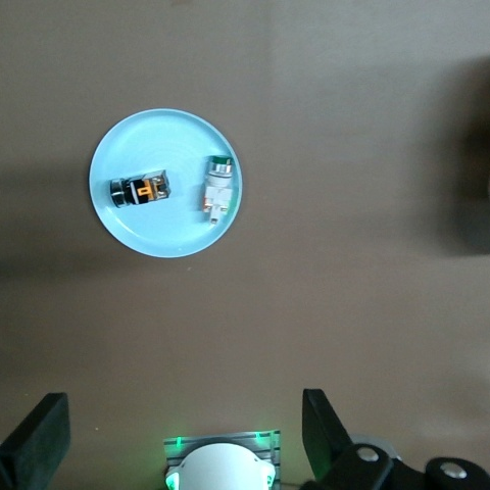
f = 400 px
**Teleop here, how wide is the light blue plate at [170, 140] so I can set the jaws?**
Probably around 187 mm.

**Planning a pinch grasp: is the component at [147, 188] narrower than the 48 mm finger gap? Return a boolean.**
true

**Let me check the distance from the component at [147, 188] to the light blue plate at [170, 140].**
roughly 66 mm

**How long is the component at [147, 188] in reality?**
69 mm or so.

